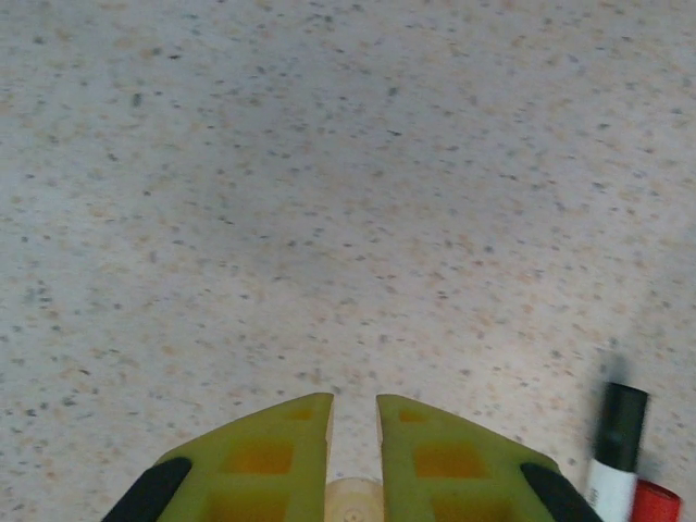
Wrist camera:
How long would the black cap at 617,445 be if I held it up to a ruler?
32 mm

